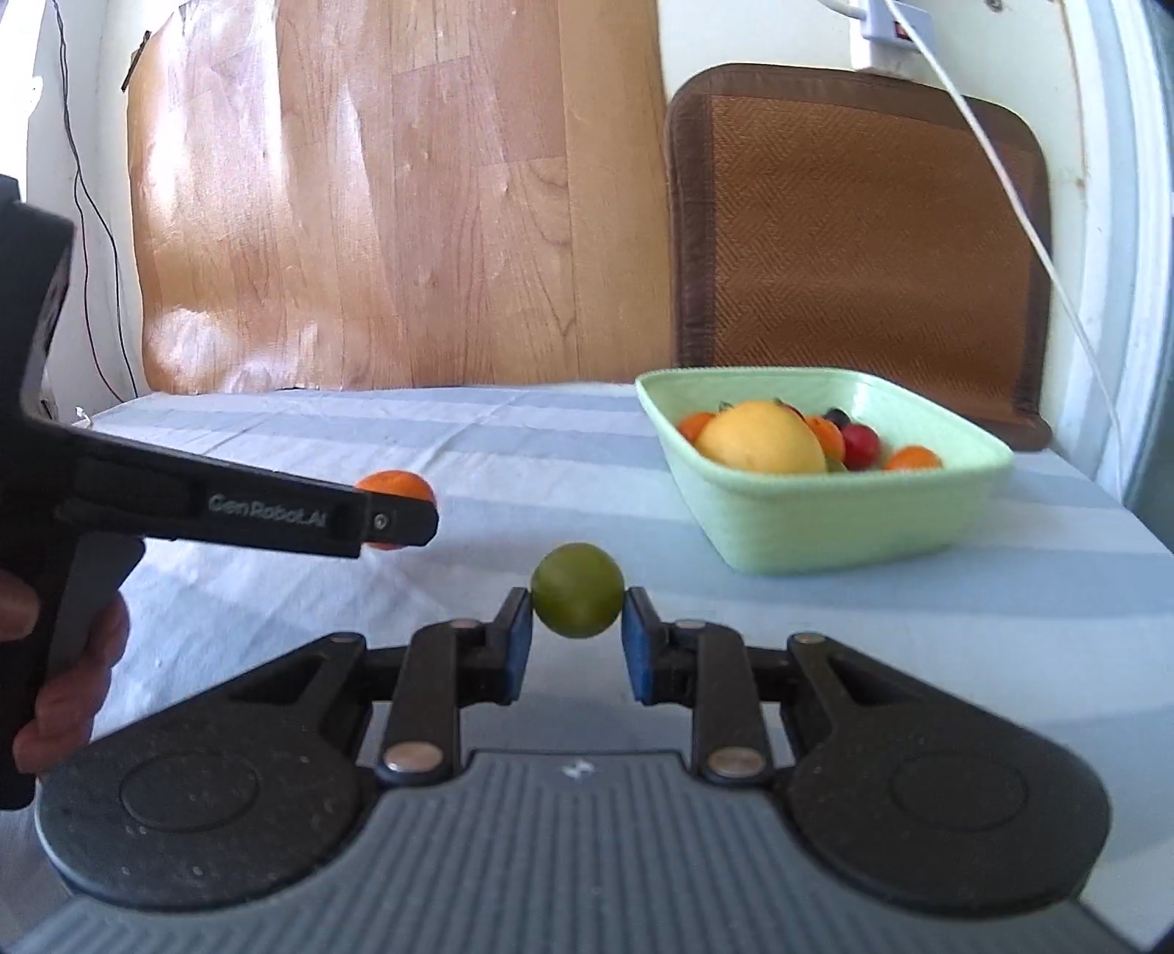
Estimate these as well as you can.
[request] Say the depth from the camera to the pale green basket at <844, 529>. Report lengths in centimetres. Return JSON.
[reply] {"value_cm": 20.2}
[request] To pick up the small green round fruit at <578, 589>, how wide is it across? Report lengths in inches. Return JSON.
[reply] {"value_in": 1.0}
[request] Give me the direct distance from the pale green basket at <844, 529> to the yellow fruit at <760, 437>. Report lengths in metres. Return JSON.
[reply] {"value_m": 0.052}
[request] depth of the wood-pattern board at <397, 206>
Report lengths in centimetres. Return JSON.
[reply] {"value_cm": 49.0}
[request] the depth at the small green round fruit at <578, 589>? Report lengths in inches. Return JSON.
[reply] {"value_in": 5.3}
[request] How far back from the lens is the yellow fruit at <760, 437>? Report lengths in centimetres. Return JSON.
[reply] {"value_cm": 22.0}
